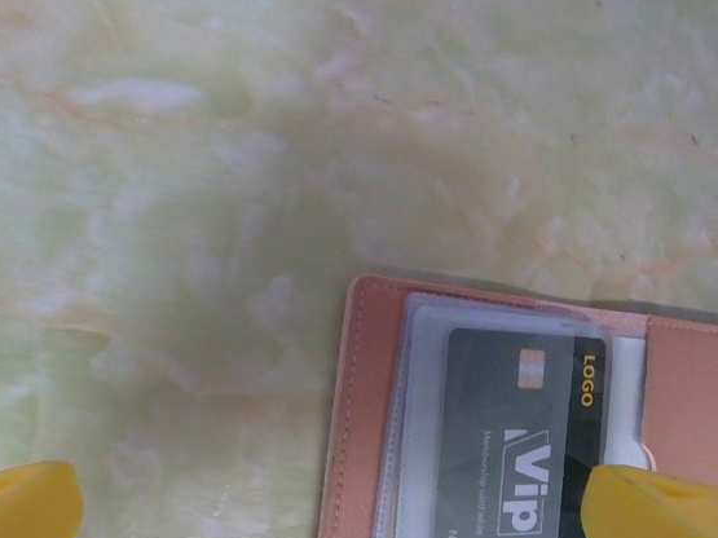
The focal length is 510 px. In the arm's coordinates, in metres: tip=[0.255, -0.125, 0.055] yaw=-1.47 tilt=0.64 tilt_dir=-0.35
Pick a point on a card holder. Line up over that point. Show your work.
Card holder: pixel (691, 418)
Where the gripper would land: (281, 417)
Offset right in the image ≈ 0.140 m
Offset up in the image ≈ -0.005 m
Image right, in the arm's axes = (cos(yaw), sin(yaw)) = (cos(-1.47), sin(-1.47)) = (0.101, -0.995)
Image up, in the arm's axes = (-sin(yaw), cos(yaw)) = (0.995, 0.101)
Move = offset right × image right + offset up × image up = 0.140 × (0.101, -0.995) + (-0.005) × (0.995, 0.101) = (0.009, -0.140) m
New position = tip + move = (0.255, -0.125) + (0.009, -0.140) = (0.264, -0.265) m
Distance to move = √(0.009² + (-0.140)²) = 0.140 m
Lined up to begin with (within 0.02 m)? 0.140 ≥ 0.02, so no
